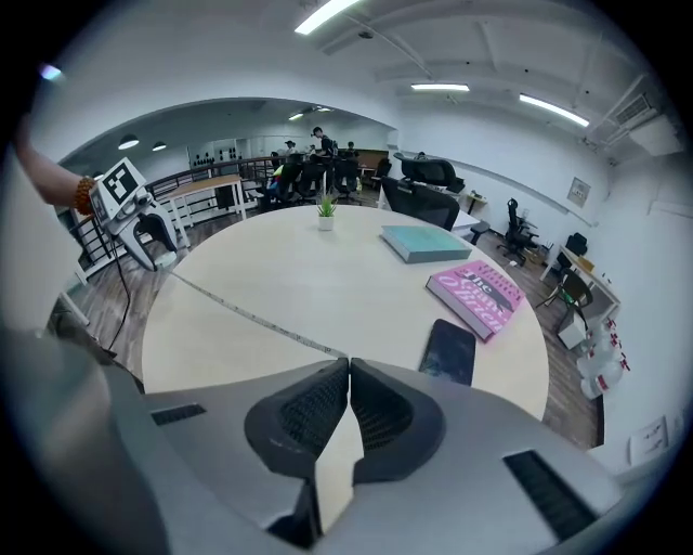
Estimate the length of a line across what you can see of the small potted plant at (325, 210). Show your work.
Real size ≈ 10.8 cm
Opposite edges: (323, 230), (328, 196)
Size in the image = √((328 − 323)² + (230 − 196)²) = 34 px
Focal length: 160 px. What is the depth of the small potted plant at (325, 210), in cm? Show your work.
Depth = focal length × real size ÷ size in the image = 160 × 10.8 ÷ 34 = 50.8 cm
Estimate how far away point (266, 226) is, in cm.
52.4
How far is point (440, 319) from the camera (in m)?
0.25
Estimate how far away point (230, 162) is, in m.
2.28
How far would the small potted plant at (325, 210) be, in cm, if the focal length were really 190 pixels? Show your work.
Depth = focal length × real size ÷ size in the image = 190 × 10.8 ÷ 34 = 60.4 cm
